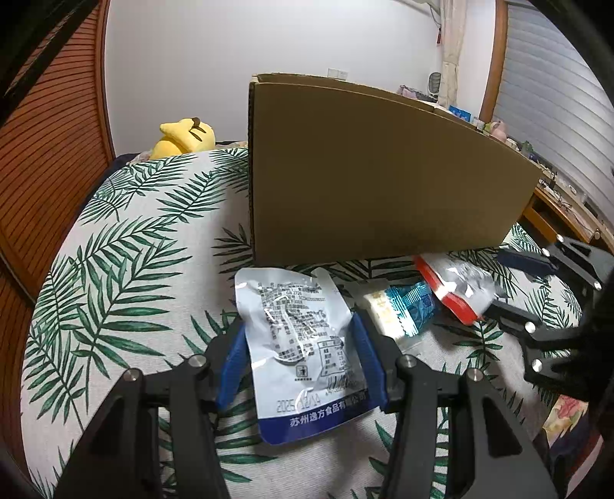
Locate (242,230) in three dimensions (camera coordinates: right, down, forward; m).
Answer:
(-0.054, -0.021, 0.198)

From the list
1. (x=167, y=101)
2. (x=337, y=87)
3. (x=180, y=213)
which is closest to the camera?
(x=180, y=213)

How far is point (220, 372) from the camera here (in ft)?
0.234

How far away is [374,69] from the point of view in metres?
1.545

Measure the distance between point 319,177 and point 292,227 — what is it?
0.125 feet

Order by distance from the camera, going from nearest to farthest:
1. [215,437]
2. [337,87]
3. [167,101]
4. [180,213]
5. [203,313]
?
[215,437]
[203,313]
[180,213]
[337,87]
[167,101]

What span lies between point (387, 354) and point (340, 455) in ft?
0.206

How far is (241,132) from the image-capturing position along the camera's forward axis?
1719 mm

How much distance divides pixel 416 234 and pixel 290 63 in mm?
1935

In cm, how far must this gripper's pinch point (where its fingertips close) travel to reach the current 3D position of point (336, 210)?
6.7

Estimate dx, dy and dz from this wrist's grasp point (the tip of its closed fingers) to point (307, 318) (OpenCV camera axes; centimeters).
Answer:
(0.1, -0.5, -2.2)

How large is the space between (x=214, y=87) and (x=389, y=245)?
1.910 m

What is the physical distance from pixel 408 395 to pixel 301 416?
48 mm

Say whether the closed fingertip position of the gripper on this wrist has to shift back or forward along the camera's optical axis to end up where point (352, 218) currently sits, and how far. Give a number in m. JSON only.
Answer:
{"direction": "forward", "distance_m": 0.021}

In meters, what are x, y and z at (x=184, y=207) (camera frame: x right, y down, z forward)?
(-0.124, -0.049, 0.215)

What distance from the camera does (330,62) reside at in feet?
4.766

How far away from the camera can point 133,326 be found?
0.118 m

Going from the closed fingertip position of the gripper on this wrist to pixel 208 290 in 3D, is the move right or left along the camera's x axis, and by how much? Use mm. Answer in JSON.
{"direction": "left", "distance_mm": 65}

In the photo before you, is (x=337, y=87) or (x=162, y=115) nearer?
(x=337, y=87)

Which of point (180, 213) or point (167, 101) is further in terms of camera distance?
point (167, 101)

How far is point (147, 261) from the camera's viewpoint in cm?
15.8

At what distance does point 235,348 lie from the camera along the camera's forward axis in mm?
86

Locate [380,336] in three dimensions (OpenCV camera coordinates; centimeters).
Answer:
(3.3, 3.5, 9.4)

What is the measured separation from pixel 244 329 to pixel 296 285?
1.44 inches

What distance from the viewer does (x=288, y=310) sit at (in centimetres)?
10.7

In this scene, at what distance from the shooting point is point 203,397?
0.061m

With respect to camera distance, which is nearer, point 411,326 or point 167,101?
point 411,326
